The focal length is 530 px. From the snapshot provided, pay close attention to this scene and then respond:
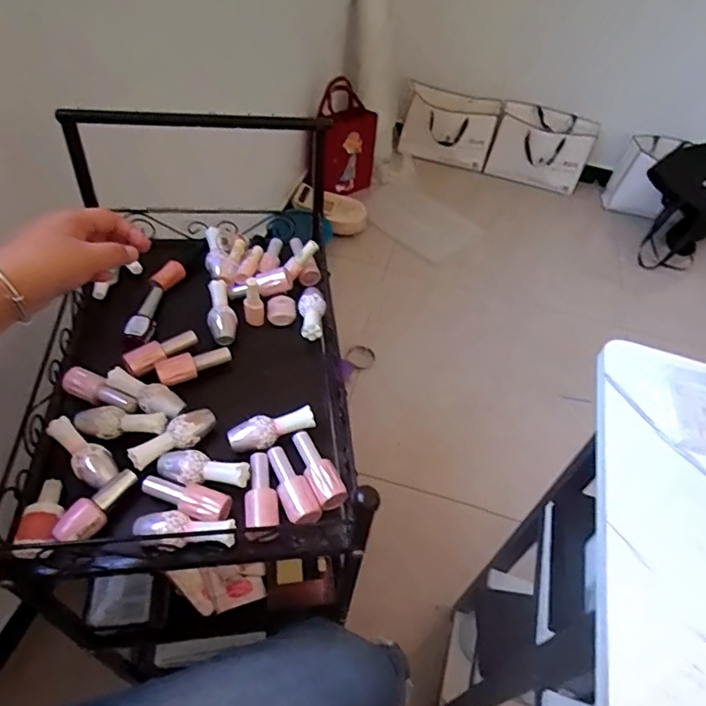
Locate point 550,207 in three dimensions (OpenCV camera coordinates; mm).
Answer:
(798, -588, 2120)

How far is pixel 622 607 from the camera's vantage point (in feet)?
1.327

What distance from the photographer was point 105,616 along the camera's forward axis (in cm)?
65.7

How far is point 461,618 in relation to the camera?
1.005 m

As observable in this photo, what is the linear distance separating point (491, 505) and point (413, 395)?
0.341 meters

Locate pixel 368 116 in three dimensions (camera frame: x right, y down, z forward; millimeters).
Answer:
(54, -842, 1869)

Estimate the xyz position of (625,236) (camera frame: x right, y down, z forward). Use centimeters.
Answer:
(104.8, -44.7, 201.6)

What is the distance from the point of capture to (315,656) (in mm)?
579

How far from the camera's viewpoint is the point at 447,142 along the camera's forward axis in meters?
2.097

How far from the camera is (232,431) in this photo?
0.557m

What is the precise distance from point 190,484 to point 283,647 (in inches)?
9.05

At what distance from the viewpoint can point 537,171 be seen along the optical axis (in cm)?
208.5

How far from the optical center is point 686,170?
186.9 centimetres

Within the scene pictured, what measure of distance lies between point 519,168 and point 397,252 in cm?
74.4

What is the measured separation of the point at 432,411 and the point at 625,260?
3.596 ft

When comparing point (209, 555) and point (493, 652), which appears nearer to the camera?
point (209, 555)

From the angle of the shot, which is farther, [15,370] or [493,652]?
[493,652]

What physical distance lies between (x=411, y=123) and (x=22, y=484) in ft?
6.331

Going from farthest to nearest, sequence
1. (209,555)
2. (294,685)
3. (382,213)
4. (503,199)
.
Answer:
1. (503,199)
2. (382,213)
3. (294,685)
4. (209,555)

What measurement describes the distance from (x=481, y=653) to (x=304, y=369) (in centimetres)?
50.8

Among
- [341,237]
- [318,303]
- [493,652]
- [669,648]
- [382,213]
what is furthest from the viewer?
[382,213]

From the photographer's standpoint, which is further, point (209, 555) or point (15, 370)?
point (15, 370)

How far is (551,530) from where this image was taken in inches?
25.37
